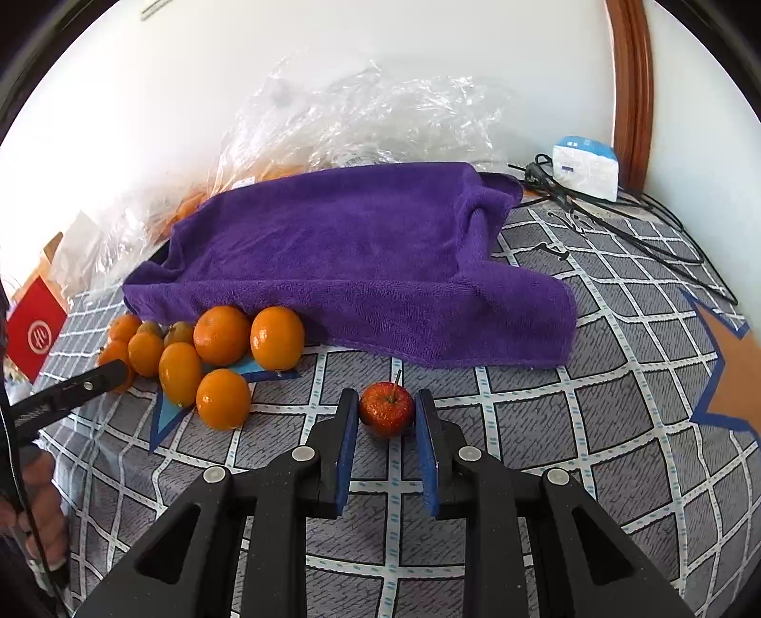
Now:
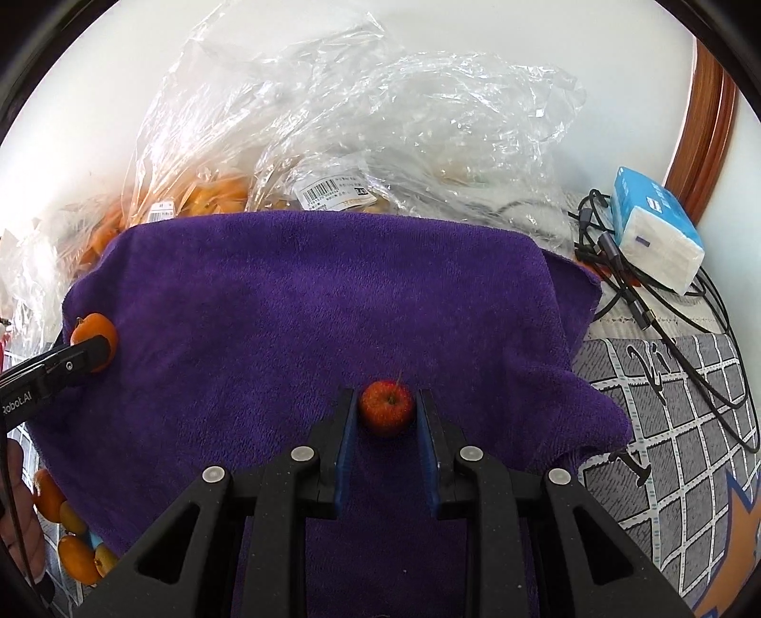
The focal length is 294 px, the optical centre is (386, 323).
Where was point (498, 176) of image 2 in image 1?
[461, 149]
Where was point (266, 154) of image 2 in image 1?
[315, 149]
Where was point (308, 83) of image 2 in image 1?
[339, 107]
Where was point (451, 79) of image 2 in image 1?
[421, 95]
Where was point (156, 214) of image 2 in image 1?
[239, 185]
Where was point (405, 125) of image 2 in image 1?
[400, 126]
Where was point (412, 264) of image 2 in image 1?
[404, 185]
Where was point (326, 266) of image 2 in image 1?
[357, 194]
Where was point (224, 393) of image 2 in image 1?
[298, 242]
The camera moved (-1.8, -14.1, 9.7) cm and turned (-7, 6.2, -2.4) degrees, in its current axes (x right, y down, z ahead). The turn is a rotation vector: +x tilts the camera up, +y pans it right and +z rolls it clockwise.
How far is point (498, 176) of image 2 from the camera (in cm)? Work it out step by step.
Match in image 1: (461, 149)
Lens distortion: too large to triangulate
Depth by eye ≈ 21.0 cm
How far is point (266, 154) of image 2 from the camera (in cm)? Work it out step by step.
Match in image 1: (315, 149)
Lens distortion: too large to triangulate
Depth by eye ≈ 21.6 cm
